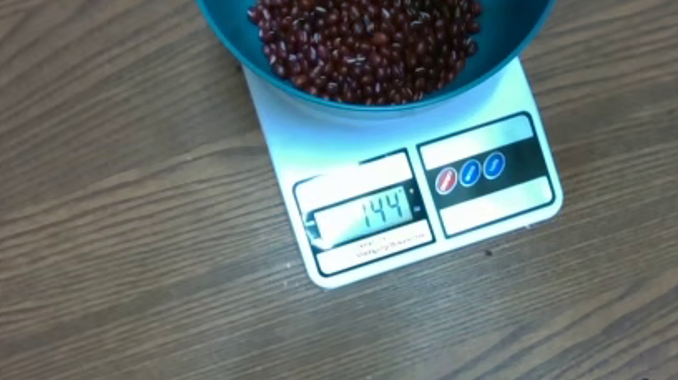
How far does the point at column 341, row 15 lie from the point of view of this shot? Use centimeters. Use a full sentence.
The photo places the point at column 341, row 15 at a depth of 27.6 centimeters.
camera to the point at column 37, row 345 distance pls
Use centimeters. Use a full sentence.
The z-distance from the camera to the point at column 37, row 345 is 31.6 centimeters.
What distance separates the point at column 293, row 17 from the camera? Use centimeters. Use a full sentence.
The point at column 293, row 17 is at a depth of 28.2 centimeters.
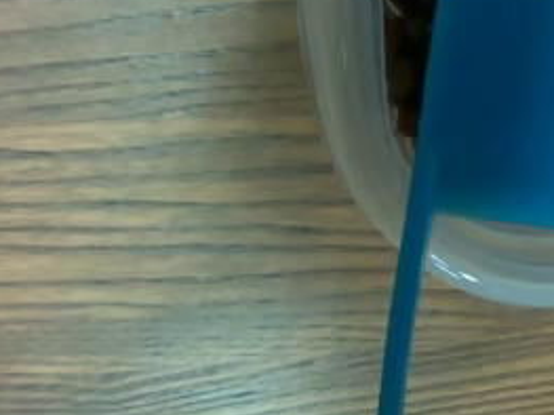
How far does the point at column 277, row 321 lie from the point of view of this shot? Use centimeters. Use a full sentence.
The photo places the point at column 277, row 321 at a depth of 19.6 centimeters.
camera to the point at column 255, row 376 distance pls
Use centimeters. Use a full sentence.
The z-distance from the camera to the point at column 255, row 376 is 20.3 centimeters.
What distance separates the point at column 359, row 401 from the camera? Use centimeters. Use a full sentence.
The point at column 359, row 401 is at a depth of 20.6 centimeters.
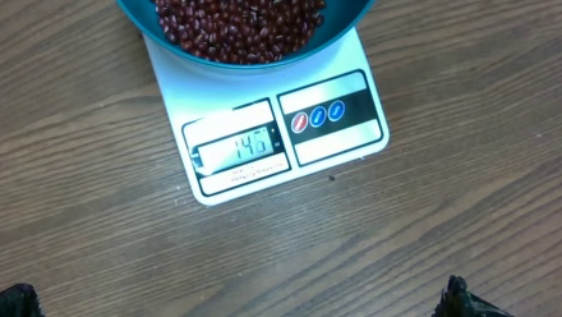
How far does the point at column 238, row 110 lie from the point of view of this shot? Use centimeters. Use a full sentence.
The photo places the point at column 238, row 110 at a depth of 30.1 centimeters.
camera to the point at column 373, row 150 distance pls
Use centimeters. Use a full sentence.
The z-distance from the camera to the point at column 373, row 150 is 31.6 centimeters.
What distance separates the point at column 63, row 113 from the camera? Use centimeters. Use a full sentence.
The point at column 63, row 113 is at a depth of 30.8 centimeters.
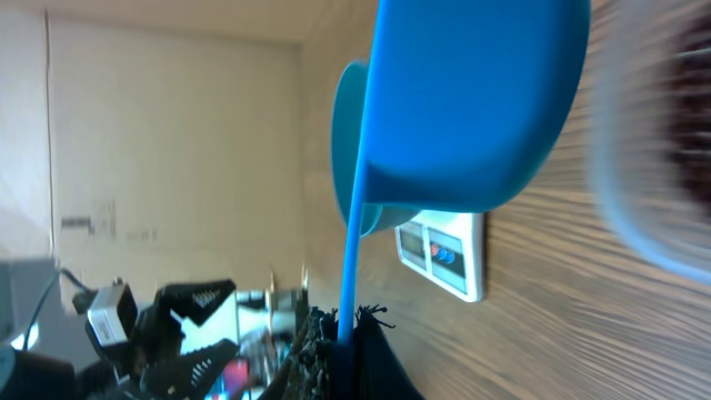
How far does the point at column 283, row 232 lie from the point of view of this shot? Use centimeters. Use a full sentence.
The photo places the point at column 283, row 232 at a depth of 111.9 centimeters.
camera to the point at column 610, row 26 distance pls
Use centimeters. Use a full sentence.
The z-distance from the camera to the point at column 610, row 26 is 21.4 centimeters.
What distance separates the point at column 144, row 62 from the camera? Use centimeters. Use a full sentence.
The point at column 144, row 62 is at a depth of 92.3 centimeters.
